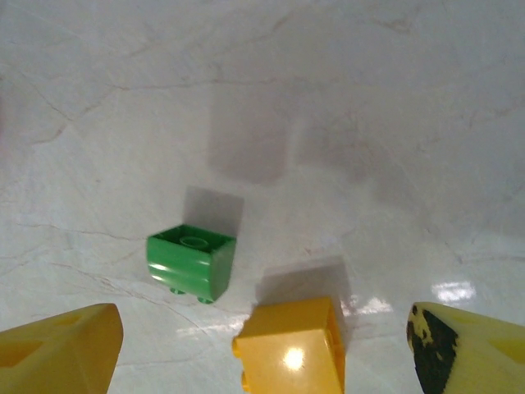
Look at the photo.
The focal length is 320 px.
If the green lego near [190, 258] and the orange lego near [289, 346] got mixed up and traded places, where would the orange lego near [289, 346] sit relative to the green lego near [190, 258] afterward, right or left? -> left
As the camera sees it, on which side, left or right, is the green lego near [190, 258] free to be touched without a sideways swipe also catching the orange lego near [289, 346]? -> left
